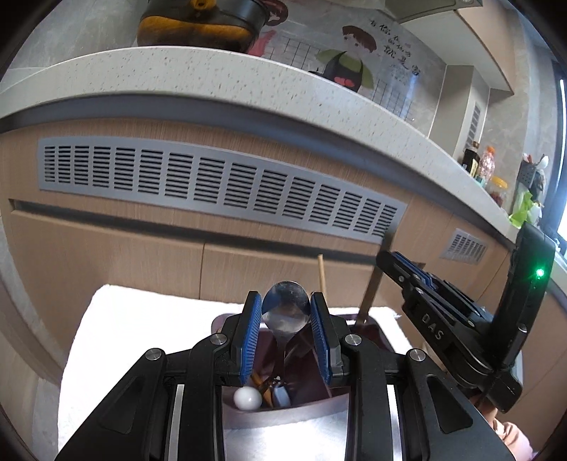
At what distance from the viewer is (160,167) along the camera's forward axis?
0.214 meters

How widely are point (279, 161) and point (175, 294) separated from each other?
25.4 centimetres

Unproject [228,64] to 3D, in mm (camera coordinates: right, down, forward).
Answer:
(-54, -168, 155)

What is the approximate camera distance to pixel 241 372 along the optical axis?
0.207 ft

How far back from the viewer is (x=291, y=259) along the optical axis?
32.8 centimetres

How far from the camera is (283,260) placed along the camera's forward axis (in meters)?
0.322

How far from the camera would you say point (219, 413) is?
0.046 m

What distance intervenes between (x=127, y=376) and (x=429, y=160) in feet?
1.216

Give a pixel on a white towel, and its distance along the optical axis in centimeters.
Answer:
(141, 337), 22.1 centimeters

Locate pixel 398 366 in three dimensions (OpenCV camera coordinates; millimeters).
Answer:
(42, 47, 62)

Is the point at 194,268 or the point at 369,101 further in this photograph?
the point at 194,268

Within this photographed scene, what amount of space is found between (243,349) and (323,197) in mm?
237

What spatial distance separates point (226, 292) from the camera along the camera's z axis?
0.330 metres

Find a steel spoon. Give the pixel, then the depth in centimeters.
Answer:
(286, 306), 11.2 centimeters

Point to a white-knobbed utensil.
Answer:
(247, 398)

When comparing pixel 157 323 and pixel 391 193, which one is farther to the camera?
pixel 391 193

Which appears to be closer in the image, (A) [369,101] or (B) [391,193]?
(A) [369,101]

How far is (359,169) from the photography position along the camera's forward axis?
268mm

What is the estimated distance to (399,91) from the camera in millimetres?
703

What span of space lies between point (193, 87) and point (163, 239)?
199 millimetres

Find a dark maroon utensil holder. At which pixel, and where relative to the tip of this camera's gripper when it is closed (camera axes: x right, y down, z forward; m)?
(308, 368), offset (0.025, 0.095, 0.061)
